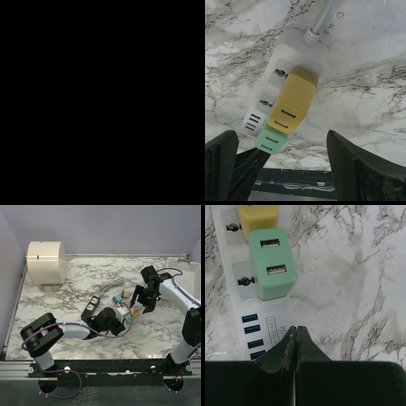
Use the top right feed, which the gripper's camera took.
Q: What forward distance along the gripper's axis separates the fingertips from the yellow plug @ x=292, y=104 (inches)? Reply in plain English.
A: Approx. 0.7 inches.
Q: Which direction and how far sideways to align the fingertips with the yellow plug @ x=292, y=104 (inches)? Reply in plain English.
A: That's 0.3 inches to the right.
